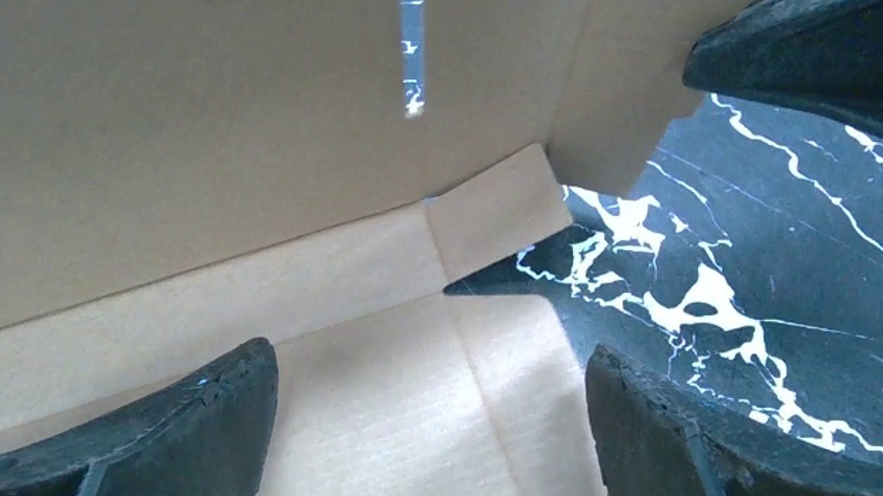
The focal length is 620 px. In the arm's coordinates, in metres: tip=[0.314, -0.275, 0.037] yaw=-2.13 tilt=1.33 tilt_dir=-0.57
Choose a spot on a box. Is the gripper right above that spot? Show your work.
Box: at (155, 186)
Going straight down, the gripper lands at: (427, 383)
Offset right in the image ≈ -0.063 m
Offset up in the image ≈ 0.030 m
Image right, in the arm's axes = (cos(yaw), sin(yaw)) = (cos(-2.13), sin(-2.13)) = (-0.531, -0.848)
Image up, in the arm's axes = (-sin(yaw), cos(yaw)) = (0.848, -0.531)
Move = offset right × image right + offset up × image up = -0.063 × (-0.531, -0.848) + 0.030 × (0.848, -0.531) = (0.059, 0.037) m
Goal = tip + move = (0.314, -0.275) + (0.059, 0.037) = (0.373, -0.238) m
Length of the move = √(0.059² + 0.037²) = 0.070 m
Lined up (within 0.02 m)? 0.070 ≥ 0.02, so no
